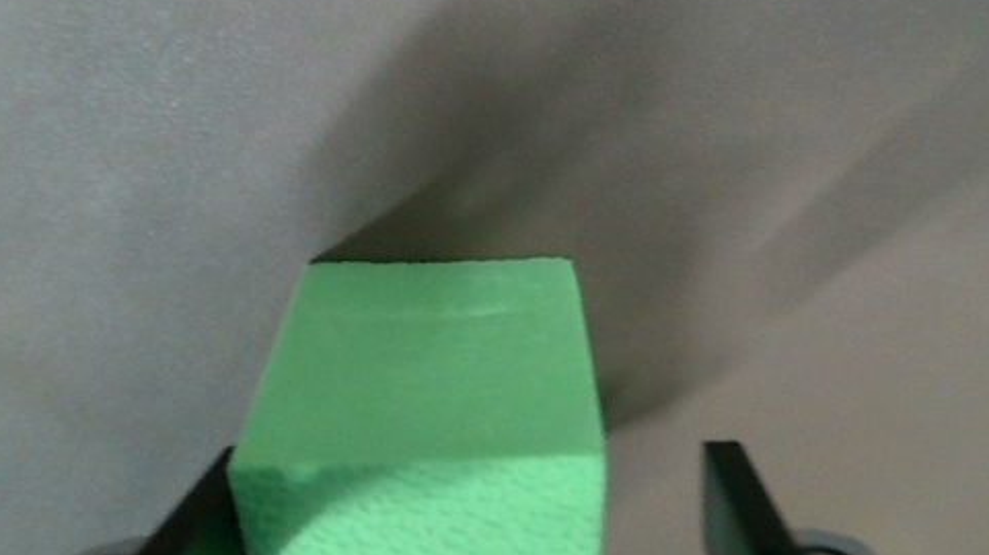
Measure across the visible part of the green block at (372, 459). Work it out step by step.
Actual size ≈ 5.8 cm
Opposite edges: (233, 459), (603, 459)
Apparent size = 603 − 233 = 370 px
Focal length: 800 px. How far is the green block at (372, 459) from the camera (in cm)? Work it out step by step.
Depth = focal length × actual size ÷ apparent size = 800 × 5.8 ÷ 370 = 12.5 cm
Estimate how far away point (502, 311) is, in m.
0.16
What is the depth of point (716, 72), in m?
0.16
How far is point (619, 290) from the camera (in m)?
0.18
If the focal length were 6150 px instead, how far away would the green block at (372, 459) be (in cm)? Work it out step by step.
Depth = focal length × actual size ÷ apparent size = 6150 × 5.8 ÷ 370 = 96.4 cm
